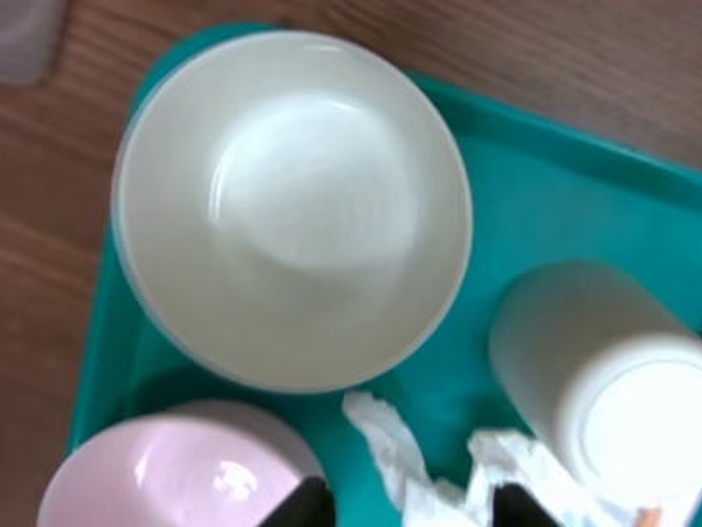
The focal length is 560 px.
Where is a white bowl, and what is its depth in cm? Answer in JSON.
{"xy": [293, 216], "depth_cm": 22.5}
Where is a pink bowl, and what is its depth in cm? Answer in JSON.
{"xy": [175, 481], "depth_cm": 25.9}
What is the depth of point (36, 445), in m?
0.264
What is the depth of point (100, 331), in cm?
23.3
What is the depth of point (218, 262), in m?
0.220
